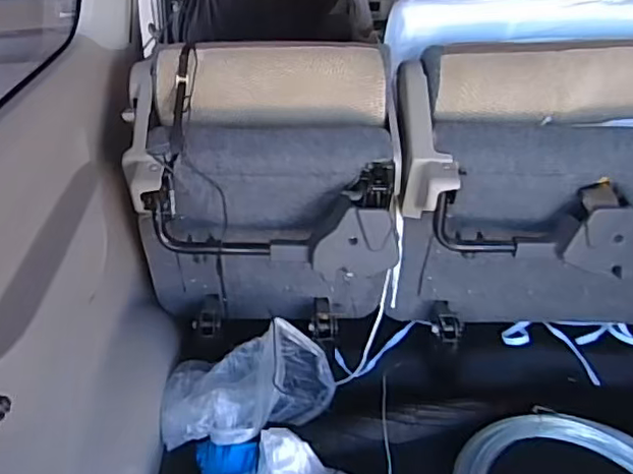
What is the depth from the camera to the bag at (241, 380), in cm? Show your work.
Edges: (161, 433), (325, 355)
True span across the view ≈ 34.8 cm
Span in pixels = √((325 − 161)² + (433 − 355)²) = 182 px
Focal length ≈ 590 px
Distance = focal length × true span ÷ span in pixels = 590 × 34.8 ÷ 182 = 112.8 cm
